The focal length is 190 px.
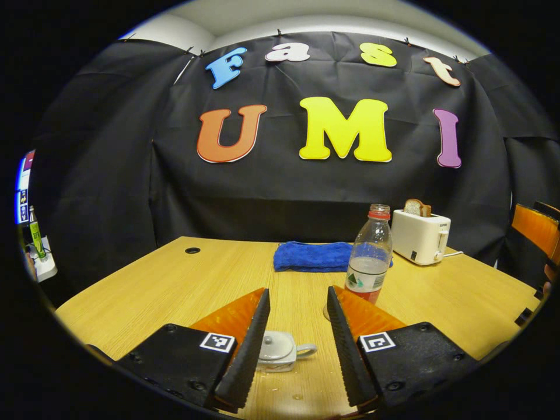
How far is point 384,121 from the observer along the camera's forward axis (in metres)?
0.55

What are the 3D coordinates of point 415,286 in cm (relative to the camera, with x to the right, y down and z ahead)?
(31.0, 20.5, 31.6)

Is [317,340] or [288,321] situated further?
[288,321]

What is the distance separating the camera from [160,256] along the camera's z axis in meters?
0.49

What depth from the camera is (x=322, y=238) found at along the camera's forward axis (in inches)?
25.99

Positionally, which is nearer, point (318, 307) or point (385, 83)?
point (318, 307)

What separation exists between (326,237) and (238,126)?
607 mm

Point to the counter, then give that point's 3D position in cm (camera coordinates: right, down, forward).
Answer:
[174,280], at (-26.2, 18.9, 37.1)

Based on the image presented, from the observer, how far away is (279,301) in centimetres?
32.7

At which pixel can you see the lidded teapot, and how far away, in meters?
[279, 350], 0.146 meters

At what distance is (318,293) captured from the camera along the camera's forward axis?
1.166ft

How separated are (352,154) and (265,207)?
38.3cm

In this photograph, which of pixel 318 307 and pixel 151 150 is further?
pixel 151 150

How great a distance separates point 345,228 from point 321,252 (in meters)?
0.19

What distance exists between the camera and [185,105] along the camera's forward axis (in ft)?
2.28

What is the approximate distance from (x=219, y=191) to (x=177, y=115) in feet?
1.71

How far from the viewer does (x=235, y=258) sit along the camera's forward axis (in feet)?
1.79

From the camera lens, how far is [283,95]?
2.109 feet

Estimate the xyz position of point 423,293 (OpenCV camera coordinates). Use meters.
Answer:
(0.310, 0.212, 0.280)
